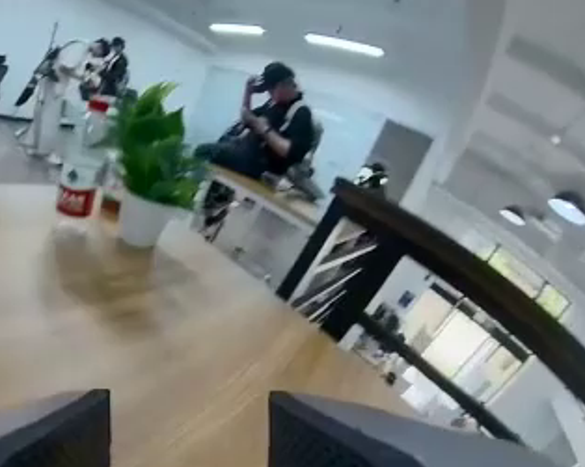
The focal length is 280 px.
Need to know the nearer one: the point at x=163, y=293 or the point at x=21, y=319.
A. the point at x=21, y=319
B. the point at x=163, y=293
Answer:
A
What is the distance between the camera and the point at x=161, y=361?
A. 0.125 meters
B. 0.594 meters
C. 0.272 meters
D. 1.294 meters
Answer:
C
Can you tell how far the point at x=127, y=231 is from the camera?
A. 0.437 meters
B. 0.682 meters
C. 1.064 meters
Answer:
A
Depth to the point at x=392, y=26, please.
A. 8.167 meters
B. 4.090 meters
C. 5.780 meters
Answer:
B
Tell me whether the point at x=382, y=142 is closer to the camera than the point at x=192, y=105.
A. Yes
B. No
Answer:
A
